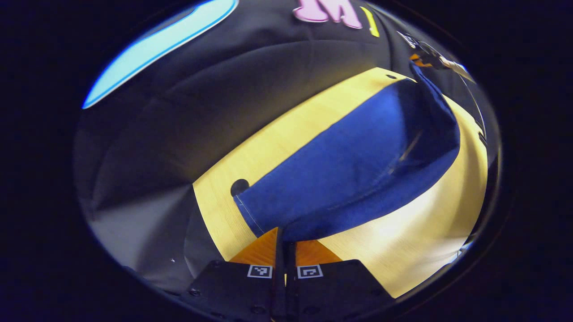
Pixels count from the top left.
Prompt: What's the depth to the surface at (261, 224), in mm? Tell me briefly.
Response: Close to 271 millimeters.

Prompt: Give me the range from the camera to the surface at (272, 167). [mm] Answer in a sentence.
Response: The depth is 344 millimeters.

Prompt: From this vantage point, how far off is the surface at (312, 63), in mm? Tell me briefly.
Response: Around 267 millimeters.

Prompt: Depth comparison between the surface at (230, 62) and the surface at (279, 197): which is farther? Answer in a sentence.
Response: The surface at (279, 197) is deeper.

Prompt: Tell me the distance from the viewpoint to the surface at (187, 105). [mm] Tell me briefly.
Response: About 176 millimeters from the camera.

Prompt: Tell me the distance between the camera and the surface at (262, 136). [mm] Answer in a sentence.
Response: It's 391 millimeters away.

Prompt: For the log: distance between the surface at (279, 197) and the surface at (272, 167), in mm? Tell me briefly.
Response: Around 89 millimeters, point to point.

